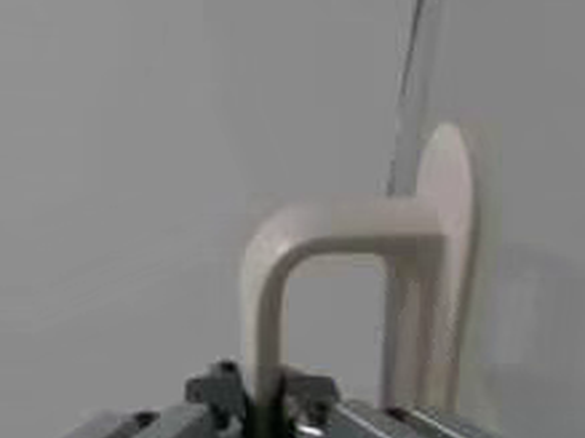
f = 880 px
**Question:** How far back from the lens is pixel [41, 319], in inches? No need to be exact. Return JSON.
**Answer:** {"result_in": 27}

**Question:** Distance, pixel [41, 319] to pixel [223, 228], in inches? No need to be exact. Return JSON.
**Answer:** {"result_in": 7}

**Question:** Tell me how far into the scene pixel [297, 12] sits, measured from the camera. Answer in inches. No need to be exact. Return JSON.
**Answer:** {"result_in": 23}

